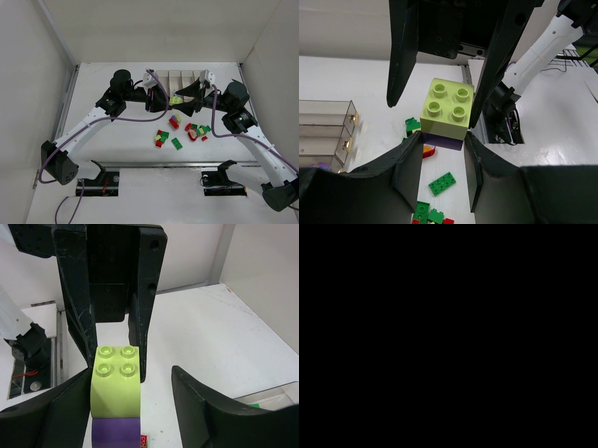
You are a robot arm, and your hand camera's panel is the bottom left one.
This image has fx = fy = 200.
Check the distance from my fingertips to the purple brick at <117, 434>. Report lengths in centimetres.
4.6 cm.

